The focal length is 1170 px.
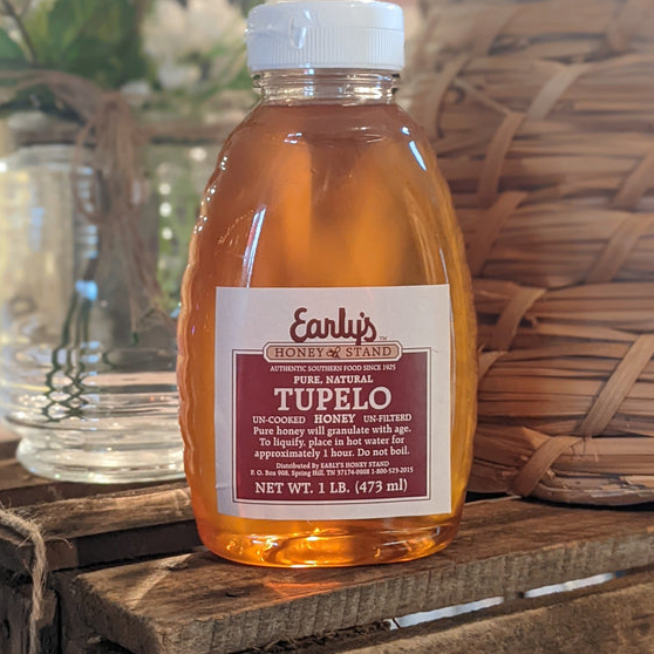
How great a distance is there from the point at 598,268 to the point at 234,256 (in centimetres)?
18

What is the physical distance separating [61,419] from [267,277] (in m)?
0.20

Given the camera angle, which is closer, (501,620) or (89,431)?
(501,620)

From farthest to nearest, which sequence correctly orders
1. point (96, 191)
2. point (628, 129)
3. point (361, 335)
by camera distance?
point (96, 191), point (628, 129), point (361, 335)

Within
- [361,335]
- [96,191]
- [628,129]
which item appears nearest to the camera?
[361,335]

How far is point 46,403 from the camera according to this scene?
59 centimetres

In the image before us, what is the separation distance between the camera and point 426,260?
1.42 feet

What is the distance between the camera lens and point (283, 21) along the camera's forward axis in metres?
0.42

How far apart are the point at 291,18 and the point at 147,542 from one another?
22 centimetres

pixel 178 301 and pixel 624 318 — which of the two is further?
pixel 178 301

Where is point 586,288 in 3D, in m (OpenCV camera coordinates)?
(0.11, -0.02, 0.51)

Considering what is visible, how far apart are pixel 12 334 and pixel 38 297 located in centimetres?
2

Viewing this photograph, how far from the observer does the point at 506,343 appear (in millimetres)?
535

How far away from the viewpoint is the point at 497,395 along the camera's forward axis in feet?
1.76

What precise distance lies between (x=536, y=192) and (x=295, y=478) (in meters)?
0.19

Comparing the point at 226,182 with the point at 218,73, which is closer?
the point at 226,182

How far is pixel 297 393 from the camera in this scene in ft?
1.36

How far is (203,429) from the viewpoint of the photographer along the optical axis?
437mm

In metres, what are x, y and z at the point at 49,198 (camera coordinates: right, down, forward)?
(-0.15, -0.07, 0.62)

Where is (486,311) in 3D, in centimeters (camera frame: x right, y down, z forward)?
(7, -1, 54)

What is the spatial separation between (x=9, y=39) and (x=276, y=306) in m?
0.27

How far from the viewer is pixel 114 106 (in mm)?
589

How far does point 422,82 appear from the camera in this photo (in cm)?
57
